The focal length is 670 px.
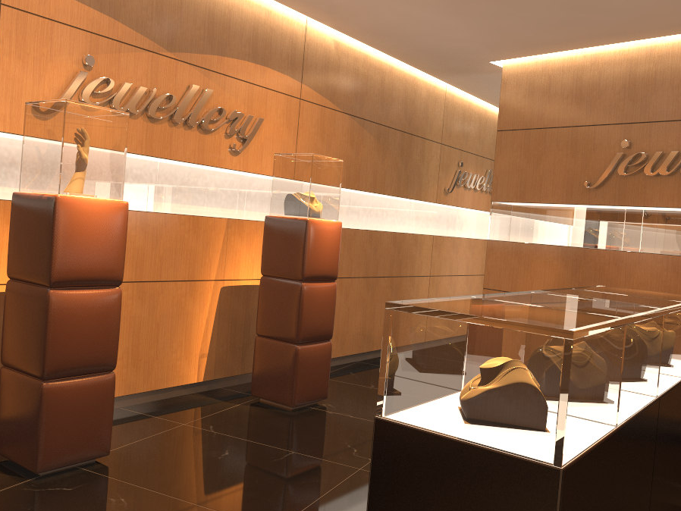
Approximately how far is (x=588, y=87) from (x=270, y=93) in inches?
118

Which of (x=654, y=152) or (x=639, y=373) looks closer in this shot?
(x=639, y=373)

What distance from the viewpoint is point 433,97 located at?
814cm

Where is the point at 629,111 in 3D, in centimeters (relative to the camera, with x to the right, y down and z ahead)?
(260, -130, 607)

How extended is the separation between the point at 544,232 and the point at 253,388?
3.24 meters

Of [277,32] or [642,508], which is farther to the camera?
[277,32]

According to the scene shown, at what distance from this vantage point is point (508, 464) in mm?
1917

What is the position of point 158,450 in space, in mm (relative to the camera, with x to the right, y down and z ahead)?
(-1109, 1192, 4116)

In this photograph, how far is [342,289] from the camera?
6.97 meters

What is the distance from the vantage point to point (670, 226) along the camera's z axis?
19.0 feet

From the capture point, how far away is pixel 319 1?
555 cm

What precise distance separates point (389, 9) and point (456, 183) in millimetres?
3491

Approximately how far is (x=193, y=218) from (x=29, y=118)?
174 centimetres

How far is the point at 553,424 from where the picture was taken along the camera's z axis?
1.85 m

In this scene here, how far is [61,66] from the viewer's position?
4244mm

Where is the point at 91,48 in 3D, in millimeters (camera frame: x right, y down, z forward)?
(-1649, -1373, 4400)

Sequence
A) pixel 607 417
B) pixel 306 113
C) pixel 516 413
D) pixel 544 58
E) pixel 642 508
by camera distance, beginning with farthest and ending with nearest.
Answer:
1. pixel 544 58
2. pixel 306 113
3. pixel 642 508
4. pixel 607 417
5. pixel 516 413

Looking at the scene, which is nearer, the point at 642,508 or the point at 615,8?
the point at 642,508

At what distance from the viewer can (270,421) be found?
4906mm

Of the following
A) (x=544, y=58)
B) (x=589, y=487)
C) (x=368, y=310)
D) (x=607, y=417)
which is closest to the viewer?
(x=589, y=487)

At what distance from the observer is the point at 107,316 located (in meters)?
3.75

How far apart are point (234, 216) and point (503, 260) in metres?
2.93

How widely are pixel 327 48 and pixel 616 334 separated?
4.87 metres
